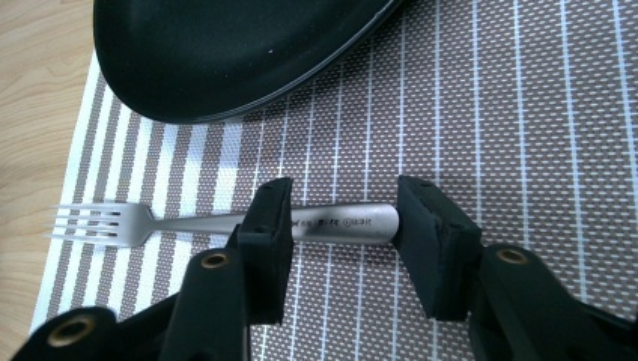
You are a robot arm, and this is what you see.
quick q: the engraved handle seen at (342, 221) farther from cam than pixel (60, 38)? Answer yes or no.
No.

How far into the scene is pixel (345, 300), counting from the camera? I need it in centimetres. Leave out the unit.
12

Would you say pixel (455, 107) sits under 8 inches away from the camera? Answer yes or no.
Yes.

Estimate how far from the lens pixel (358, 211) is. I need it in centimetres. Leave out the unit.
9

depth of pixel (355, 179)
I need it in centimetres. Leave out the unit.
12

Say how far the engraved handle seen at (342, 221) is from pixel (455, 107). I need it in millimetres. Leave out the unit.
59

